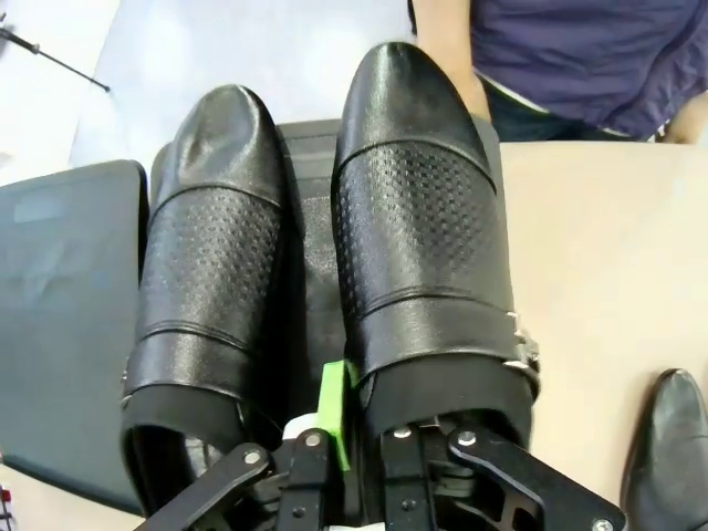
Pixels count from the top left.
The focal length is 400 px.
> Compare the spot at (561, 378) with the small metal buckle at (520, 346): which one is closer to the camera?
the small metal buckle at (520, 346)
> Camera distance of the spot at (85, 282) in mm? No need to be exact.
~227 millimetres
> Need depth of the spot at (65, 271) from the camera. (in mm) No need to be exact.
~228 millimetres
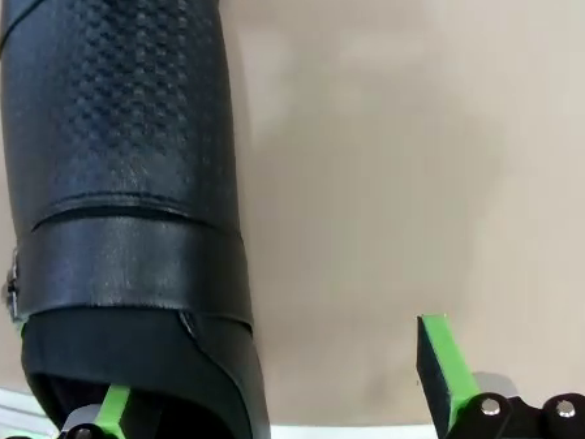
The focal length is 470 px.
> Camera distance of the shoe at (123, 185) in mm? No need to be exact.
~114 millimetres
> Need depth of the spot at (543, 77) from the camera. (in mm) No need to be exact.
~173 millimetres
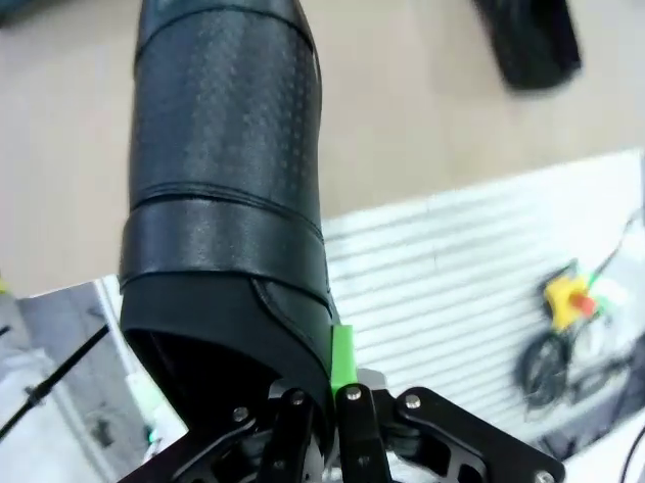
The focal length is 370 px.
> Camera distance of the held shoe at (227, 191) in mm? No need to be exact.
~105 millimetres
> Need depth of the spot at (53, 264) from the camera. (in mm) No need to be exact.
~362 millimetres
